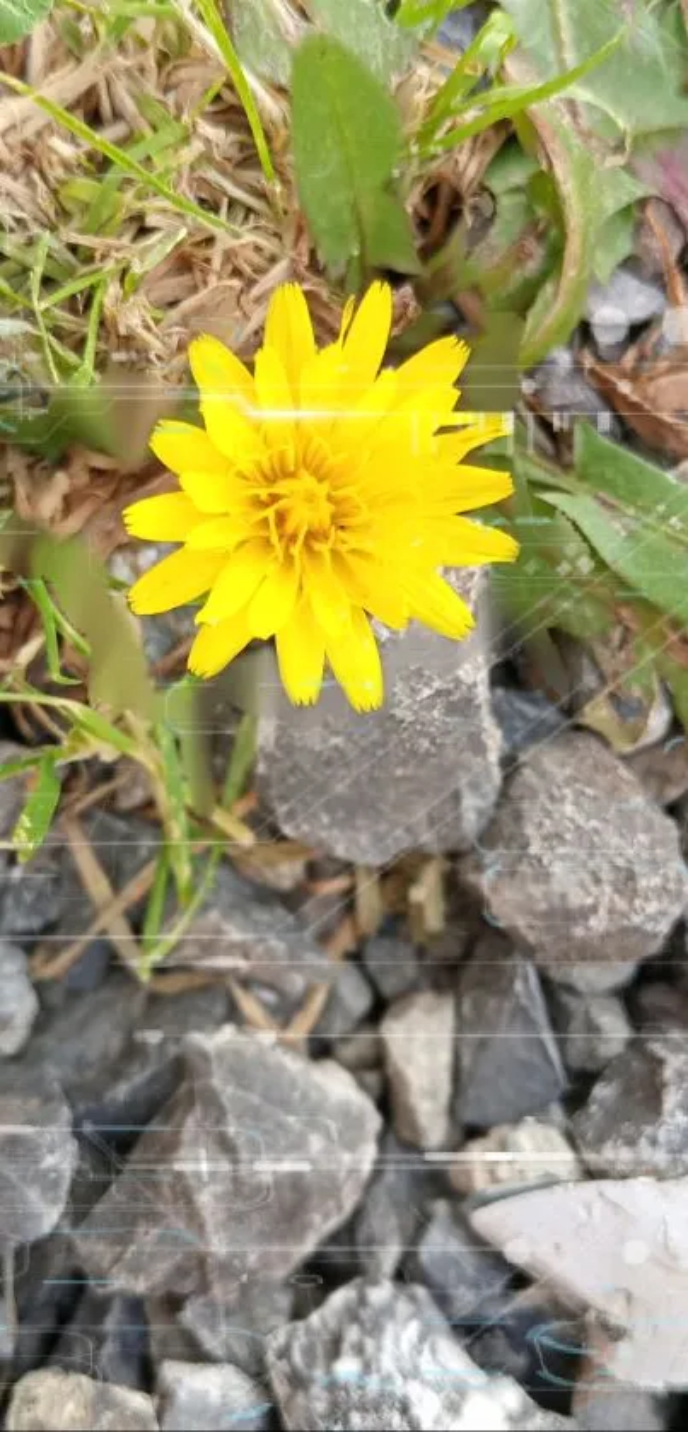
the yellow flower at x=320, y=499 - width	32 millimetres
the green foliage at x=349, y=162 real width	8 millimetres
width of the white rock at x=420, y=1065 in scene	6 millimetres
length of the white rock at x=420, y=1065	14 millimetres
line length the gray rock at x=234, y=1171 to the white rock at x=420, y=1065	19 millimetres
